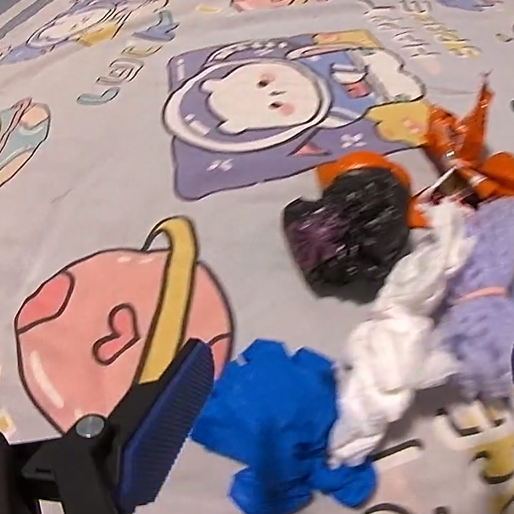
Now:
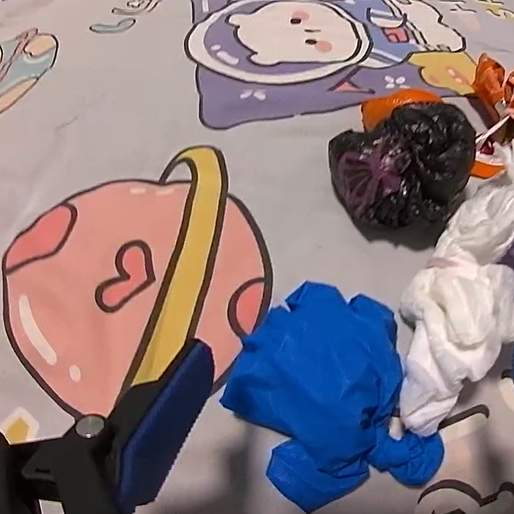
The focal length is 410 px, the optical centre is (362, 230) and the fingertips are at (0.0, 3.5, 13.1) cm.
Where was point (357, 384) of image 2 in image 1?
[290, 424]
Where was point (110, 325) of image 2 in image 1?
[105, 375]
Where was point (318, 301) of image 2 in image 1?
[265, 355]
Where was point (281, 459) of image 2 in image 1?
[241, 482]
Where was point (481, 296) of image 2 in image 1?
[405, 347]
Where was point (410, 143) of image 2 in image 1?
[347, 211]
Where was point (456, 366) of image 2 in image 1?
[375, 409]
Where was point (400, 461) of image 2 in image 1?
[336, 486]
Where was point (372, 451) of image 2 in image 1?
[309, 477]
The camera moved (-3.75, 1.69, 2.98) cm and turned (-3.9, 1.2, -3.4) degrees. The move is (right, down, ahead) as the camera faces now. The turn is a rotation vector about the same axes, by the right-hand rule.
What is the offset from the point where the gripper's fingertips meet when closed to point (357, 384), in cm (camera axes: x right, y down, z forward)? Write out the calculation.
Same point in image 1: (290, 424)
Lens distortion: too large to triangulate
Depth ≈ 13.6 cm
Right of the camera ≈ -0.2 cm
Down from the camera ≈ 5.4 cm
Offset = (right, down, depth) − fingertips = (-0.2, 5.4, 13.6) − (0.0, 3.5, 13.1) = (-0.2, 1.9, 0.5) cm
If I closed now, would that point be between the fingertips? no
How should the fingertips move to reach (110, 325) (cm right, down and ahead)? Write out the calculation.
Same point in image 1: (105, 375)
Lens distortion: too large to triangulate
Depth ≈ 16.4 cm
Right of the camera ≈ -12.0 cm
Down from the camera ≈ 4.5 cm
Offset = (right, down, depth) − fingertips = (-12.0, 4.5, 16.4) − (0.0, 3.5, 13.1) = (-12.0, 1.0, 3.3) cm
If I closed now, would that point be between the fingertips? no
